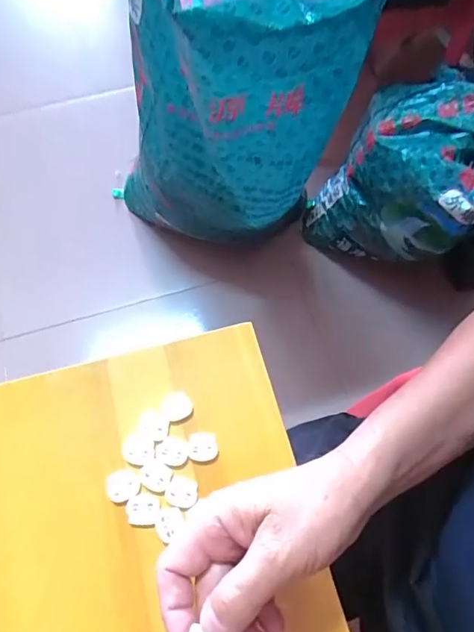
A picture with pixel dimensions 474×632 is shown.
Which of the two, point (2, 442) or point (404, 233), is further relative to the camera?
point (404, 233)

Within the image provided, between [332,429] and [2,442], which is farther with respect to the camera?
[332,429]

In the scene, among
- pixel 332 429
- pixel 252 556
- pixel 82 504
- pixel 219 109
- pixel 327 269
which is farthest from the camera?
pixel 327 269

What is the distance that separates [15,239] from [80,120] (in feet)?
1.092

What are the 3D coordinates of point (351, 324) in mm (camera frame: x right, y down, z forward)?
(272, 22, 1103)

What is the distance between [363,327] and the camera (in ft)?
3.619

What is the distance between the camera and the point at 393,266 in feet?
3.067

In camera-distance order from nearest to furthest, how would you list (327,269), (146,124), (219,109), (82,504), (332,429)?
1. (82,504)
2. (332,429)
3. (219,109)
4. (146,124)
5. (327,269)

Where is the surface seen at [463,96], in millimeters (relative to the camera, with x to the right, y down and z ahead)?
(363, -351, 752)

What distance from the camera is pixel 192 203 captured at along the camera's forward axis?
842 mm

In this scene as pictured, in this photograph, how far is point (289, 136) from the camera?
616 mm

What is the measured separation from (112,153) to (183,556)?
1.043 m

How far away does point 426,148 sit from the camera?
29.03 inches

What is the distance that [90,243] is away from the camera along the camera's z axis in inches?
46.74

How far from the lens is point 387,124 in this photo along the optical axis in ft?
2.575

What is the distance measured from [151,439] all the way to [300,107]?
1.439ft

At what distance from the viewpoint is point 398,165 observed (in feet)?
2.506

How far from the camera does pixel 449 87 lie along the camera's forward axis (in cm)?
76.3

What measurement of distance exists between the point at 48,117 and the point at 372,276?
860mm

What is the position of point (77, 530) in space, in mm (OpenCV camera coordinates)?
(-116, 156, 337)

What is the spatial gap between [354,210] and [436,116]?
0.658ft

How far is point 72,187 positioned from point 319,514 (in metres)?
1.070
